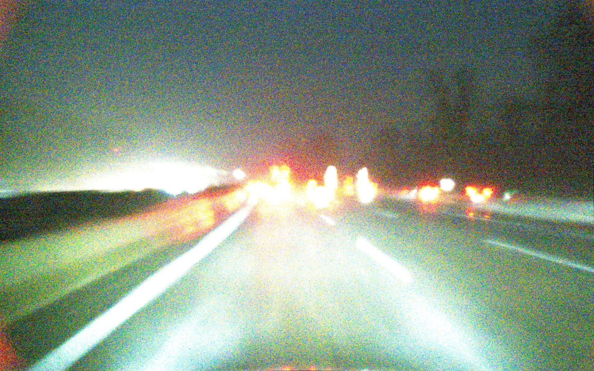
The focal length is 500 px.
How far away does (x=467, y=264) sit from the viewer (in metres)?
9.58

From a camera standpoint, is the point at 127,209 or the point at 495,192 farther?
the point at 495,192

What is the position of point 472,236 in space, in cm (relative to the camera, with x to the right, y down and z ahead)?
(510, 155, 1494)

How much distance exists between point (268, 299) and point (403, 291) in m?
1.98

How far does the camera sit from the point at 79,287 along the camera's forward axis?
7.10m

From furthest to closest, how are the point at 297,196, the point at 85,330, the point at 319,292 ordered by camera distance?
the point at 297,196 → the point at 319,292 → the point at 85,330

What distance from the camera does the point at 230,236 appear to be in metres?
14.1

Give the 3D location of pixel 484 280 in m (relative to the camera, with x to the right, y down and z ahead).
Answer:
(2.89, 1.48, 7.92)

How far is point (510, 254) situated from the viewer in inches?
435

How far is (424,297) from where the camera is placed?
6.77 meters

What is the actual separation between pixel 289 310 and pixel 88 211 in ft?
18.6

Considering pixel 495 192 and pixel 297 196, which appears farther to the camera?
pixel 495 192

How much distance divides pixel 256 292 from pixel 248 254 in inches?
159

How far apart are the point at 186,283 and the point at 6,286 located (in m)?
2.57

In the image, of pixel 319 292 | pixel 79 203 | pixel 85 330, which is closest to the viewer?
pixel 85 330

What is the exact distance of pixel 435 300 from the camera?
657 centimetres

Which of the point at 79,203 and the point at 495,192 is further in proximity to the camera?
the point at 495,192

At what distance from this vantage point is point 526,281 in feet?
25.9

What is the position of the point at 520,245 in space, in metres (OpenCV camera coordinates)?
(5.43, 1.49, 12.43)

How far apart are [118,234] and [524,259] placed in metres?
8.08

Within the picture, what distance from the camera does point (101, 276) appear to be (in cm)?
805

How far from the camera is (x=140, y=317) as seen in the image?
223 inches

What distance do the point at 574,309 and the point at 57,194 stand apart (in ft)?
32.3
